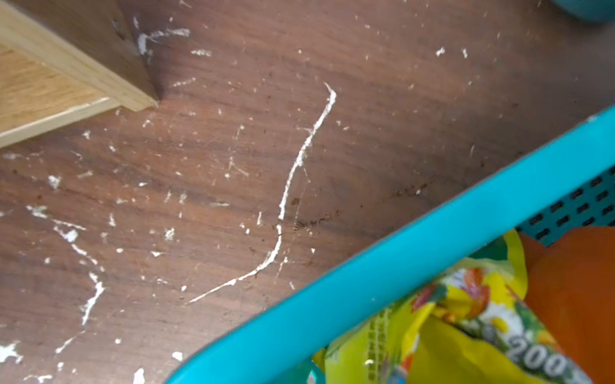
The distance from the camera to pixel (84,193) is 18.7 centimeters.
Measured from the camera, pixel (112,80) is 15.2 centimeters away.
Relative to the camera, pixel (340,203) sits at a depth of 18.9 centimeters.
